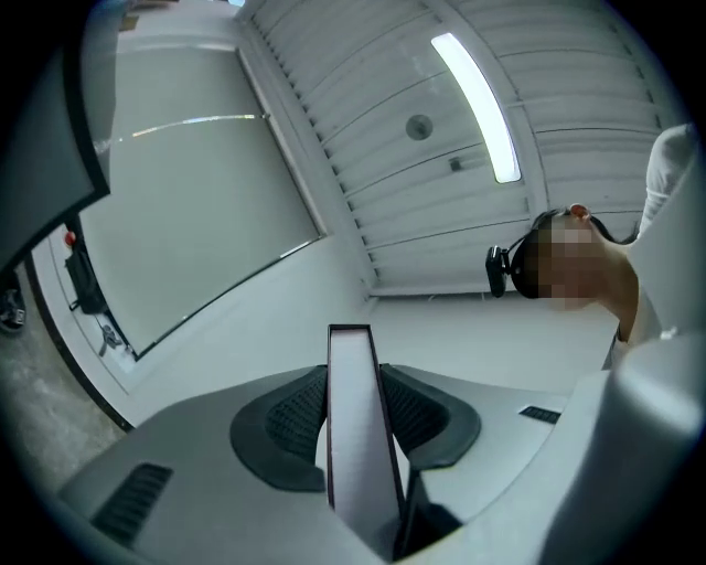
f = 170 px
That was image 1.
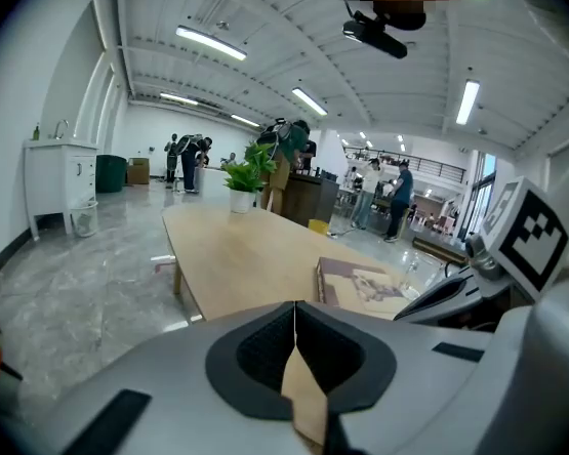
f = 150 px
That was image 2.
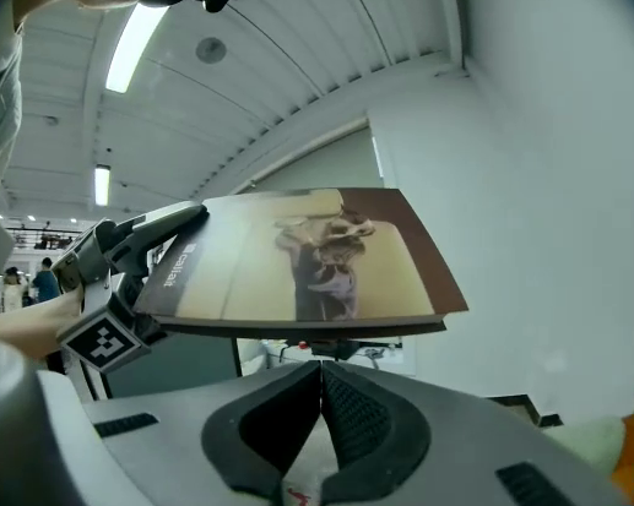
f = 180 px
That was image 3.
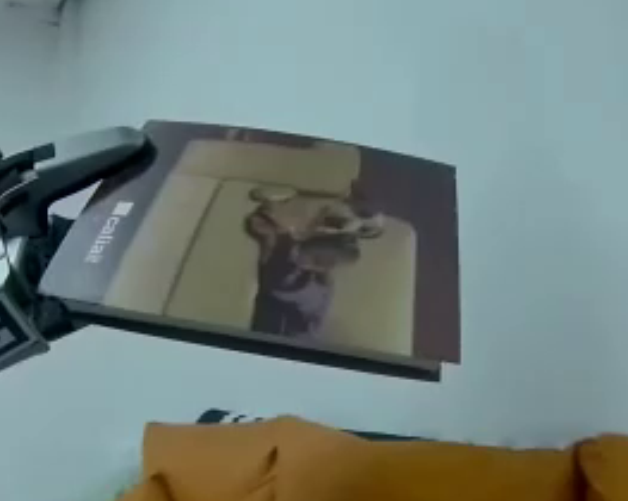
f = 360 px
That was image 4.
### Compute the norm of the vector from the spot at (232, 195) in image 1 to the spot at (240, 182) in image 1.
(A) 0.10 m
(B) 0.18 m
(B) 0.18 m

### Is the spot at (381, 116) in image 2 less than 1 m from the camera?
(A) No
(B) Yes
(A) No

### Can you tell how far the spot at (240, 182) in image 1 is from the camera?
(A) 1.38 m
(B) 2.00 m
(A) 1.38 m

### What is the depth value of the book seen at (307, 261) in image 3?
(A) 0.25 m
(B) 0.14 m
(B) 0.14 m

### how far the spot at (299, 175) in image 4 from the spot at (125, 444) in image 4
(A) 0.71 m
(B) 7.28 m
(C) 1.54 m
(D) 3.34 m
(C) 1.54 m

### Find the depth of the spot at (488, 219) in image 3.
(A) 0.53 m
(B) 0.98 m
(B) 0.98 m

